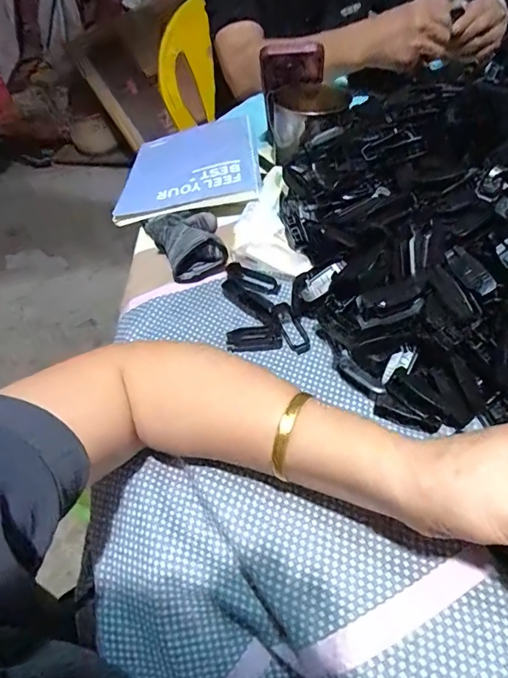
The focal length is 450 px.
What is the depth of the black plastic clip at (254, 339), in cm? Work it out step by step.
Endpoints: (226, 341), (282, 337)
Real size ≈ 5.0 cm
Size in the image = √((282 − 226)² + (341 − 337)²) = 56 px
Distance = focal length × real size / size in the image = 450 × 5.0 / 56 = 40.2 cm
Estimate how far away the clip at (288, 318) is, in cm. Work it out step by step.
Endpoints: (278, 304), (304, 353)
Real size ≈ 5.0 cm
Size in the image = √((304 − 278)² + (353 − 304)²) = 55 px
Distance = focal length × real size / size in the image = 450 × 5.0 / 55 = 40.9 cm
